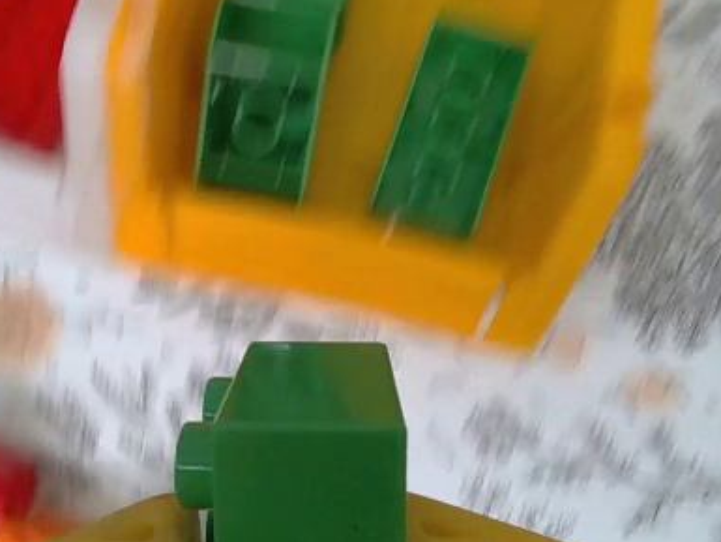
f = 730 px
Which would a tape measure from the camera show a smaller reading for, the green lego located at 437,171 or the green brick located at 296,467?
The green brick.
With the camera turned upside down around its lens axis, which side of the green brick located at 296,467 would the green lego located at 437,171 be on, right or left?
Left.
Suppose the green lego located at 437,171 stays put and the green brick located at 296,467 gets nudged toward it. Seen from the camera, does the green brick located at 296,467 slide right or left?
Right.
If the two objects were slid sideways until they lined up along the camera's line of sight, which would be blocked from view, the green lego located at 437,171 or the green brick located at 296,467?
The green lego.
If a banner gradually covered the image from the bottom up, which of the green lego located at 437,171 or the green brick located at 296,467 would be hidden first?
The green brick.
